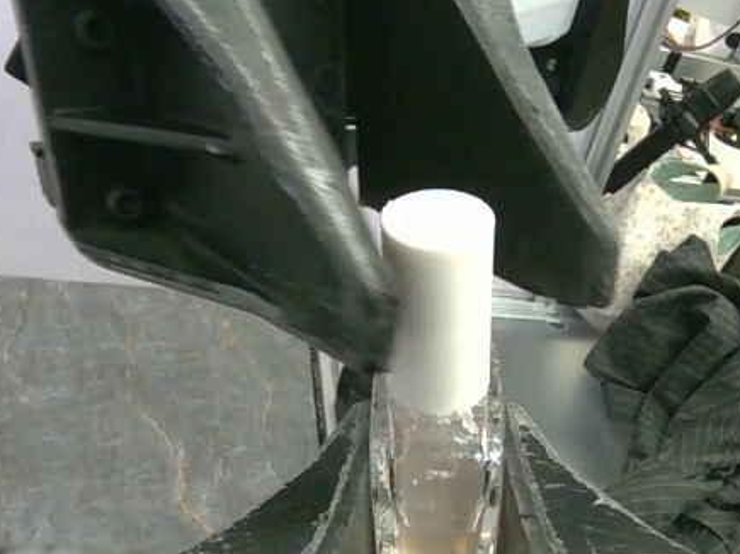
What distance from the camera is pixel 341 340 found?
95 millimetres

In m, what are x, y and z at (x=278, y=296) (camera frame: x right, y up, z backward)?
(-0.013, -0.003, -0.108)

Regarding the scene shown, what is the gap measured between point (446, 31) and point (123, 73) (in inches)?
2.25

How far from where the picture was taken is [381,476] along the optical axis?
11.9 cm

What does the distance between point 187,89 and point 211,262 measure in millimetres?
27

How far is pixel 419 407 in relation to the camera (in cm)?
10.9

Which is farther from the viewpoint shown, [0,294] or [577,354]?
[577,354]

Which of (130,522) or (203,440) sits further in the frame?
(203,440)

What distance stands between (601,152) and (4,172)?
622 millimetres

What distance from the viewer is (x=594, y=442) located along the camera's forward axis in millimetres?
725

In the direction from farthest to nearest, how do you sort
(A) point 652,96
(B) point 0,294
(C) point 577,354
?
(A) point 652,96
(C) point 577,354
(B) point 0,294

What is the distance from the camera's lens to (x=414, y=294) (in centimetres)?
9.8

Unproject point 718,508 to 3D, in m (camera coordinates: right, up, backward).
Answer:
(0.327, -0.217, -0.645)

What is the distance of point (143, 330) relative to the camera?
751mm

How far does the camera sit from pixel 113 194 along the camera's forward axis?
0.14m

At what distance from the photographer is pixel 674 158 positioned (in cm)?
91.0

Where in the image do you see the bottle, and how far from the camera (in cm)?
[438, 502], 11.8 cm

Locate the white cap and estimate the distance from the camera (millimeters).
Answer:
(438, 298), 97 millimeters

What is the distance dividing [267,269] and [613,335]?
2.402ft
